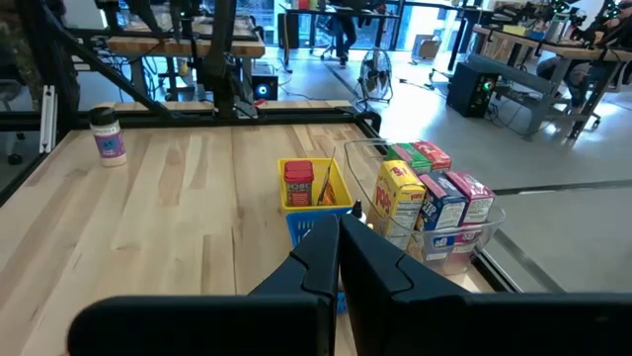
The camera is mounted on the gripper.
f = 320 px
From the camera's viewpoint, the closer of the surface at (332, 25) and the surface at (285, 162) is the surface at (285, 162).
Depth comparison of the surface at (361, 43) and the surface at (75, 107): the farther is the surface at (361, 43).
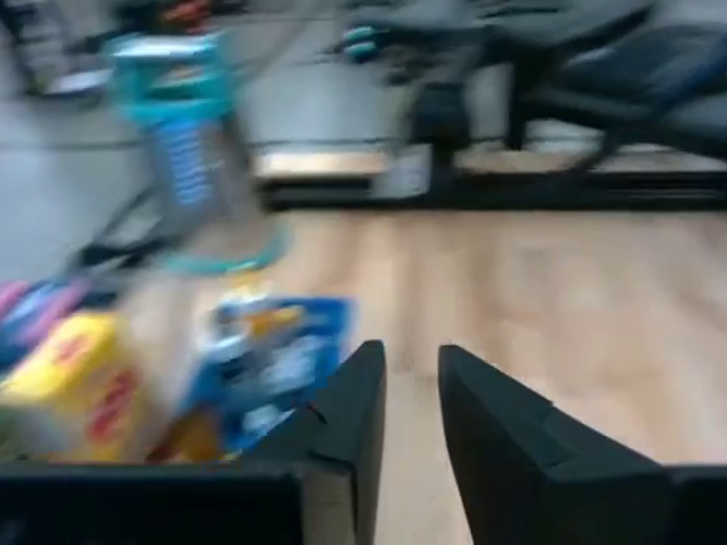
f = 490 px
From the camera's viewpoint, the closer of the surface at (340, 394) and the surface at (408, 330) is the surface at (340, 394).
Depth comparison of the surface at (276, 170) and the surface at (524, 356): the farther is the surface at (276, 170).
